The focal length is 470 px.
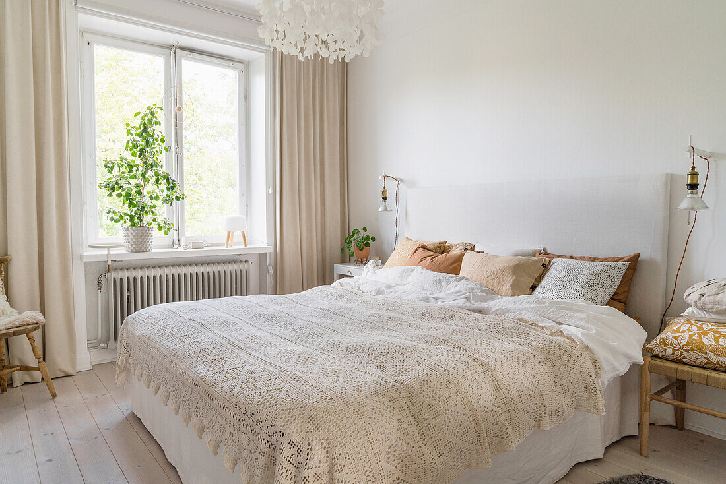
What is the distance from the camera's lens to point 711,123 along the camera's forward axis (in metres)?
2.34

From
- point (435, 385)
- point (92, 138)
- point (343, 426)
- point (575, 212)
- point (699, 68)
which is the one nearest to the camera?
point (343, 426)

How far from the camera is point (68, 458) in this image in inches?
84.9

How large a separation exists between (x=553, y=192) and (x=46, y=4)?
11.4 ft

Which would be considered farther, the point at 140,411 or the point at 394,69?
the point at 394,69

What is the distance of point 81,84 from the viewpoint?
3.59 meters

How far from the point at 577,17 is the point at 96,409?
143 inches

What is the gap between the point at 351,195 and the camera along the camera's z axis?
15.3ft

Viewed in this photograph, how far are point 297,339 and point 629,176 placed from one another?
199 cm

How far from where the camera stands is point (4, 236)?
10.1 ft

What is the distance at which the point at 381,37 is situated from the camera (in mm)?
2289

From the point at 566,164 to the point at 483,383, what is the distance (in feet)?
6.21

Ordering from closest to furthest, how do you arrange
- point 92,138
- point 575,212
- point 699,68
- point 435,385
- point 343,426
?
point 343,426, point 435,385, point 699,68, point 575,212, point 92,138

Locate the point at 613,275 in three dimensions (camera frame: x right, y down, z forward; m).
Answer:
(1.29, 0.17, 2.44)

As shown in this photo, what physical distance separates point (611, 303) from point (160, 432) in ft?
7.61

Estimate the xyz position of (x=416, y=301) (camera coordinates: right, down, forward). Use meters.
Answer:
(0.29, 0.33, 2.58)

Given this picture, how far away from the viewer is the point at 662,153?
252 cm

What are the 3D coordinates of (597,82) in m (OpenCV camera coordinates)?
(1.37, -0.94, 2.77)

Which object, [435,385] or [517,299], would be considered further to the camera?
[517,299]

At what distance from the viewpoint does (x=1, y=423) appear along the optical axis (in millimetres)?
2500

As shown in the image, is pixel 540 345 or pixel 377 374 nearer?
pixel 377 374

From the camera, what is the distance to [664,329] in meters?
2.44

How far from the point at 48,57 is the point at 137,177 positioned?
3.15 ft
